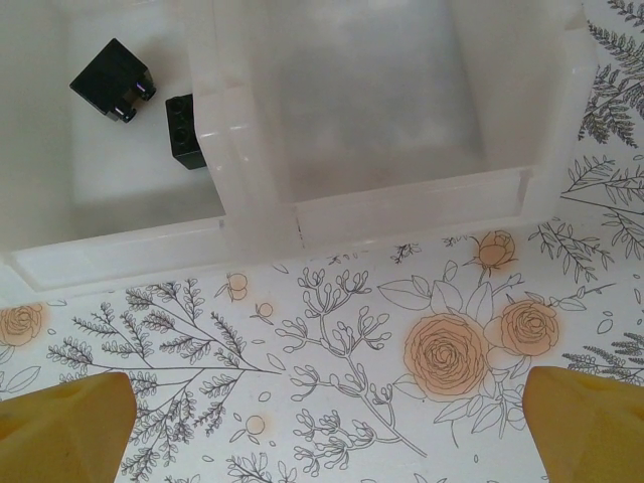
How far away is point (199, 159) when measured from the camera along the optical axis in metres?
0.198

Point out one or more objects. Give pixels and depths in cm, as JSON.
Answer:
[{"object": "white three-compartment tray", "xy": [382, 201], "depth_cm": 15.5}]

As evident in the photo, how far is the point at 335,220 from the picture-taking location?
0.158m

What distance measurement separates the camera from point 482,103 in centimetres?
19.2

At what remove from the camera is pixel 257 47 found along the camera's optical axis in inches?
5.74

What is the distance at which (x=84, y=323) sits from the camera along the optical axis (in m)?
0.204

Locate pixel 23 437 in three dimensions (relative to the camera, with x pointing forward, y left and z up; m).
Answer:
(0.063, 0.049, -0.032)

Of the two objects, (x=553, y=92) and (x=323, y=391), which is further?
(x=323, y=391)

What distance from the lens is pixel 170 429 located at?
191 mm

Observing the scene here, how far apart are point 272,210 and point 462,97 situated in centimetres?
12.4

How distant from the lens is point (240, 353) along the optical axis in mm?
194

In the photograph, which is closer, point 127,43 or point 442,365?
point 442,365

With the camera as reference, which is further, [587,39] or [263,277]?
[263,277]

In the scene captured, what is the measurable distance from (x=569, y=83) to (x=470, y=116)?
7.6cm

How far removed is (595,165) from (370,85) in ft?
0.395

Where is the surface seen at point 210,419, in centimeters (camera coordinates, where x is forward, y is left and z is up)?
(19.0, 5.6, -8.7)

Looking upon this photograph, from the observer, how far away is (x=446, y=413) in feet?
0.595

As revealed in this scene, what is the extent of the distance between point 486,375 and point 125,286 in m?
0.170
